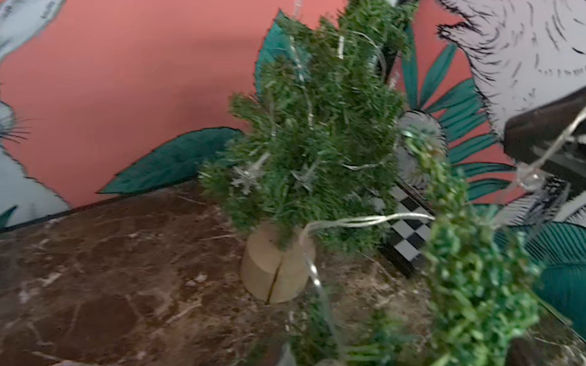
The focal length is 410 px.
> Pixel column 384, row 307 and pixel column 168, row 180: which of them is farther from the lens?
pixel column 168, row 180
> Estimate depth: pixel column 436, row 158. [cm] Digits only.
16.5
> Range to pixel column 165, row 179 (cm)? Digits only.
75.6
